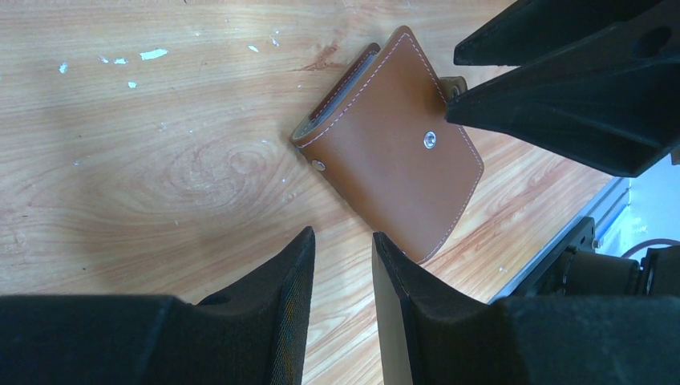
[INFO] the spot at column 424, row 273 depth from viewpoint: 0.098 m
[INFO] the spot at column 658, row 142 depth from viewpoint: 0.121 m
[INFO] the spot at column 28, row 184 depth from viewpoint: 0.102 m
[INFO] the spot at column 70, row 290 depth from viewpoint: 0.110 m
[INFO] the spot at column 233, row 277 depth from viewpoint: 0.145 m
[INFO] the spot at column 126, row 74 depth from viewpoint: 0.115 m
